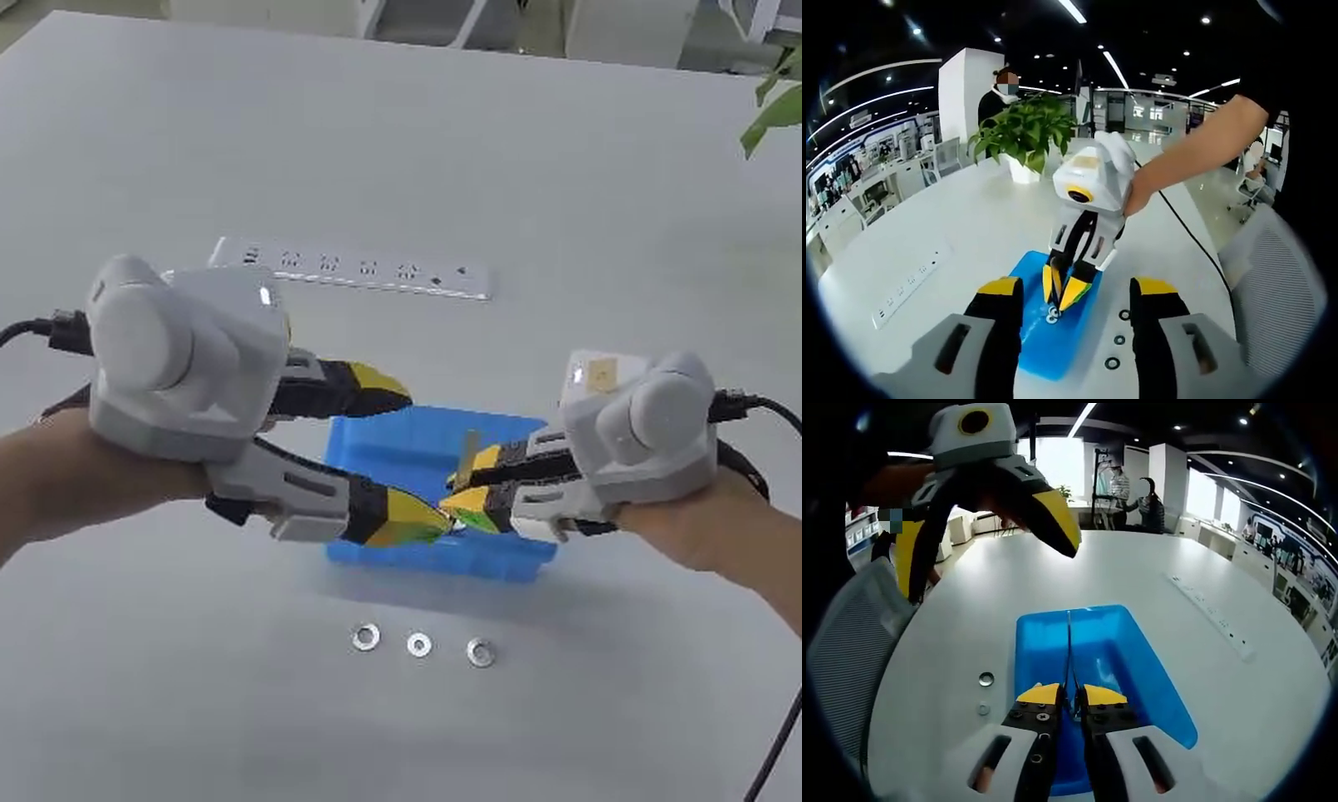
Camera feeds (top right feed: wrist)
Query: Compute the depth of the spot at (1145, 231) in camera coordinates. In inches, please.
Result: ~15.1in
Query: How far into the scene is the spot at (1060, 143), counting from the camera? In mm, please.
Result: ~556mm
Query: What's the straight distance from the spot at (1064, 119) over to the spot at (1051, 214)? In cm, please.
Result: ~32.8cm
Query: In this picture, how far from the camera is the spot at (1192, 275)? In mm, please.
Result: ~251mm
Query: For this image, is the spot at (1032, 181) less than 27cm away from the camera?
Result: no
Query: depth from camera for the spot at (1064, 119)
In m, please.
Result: ~0.556m
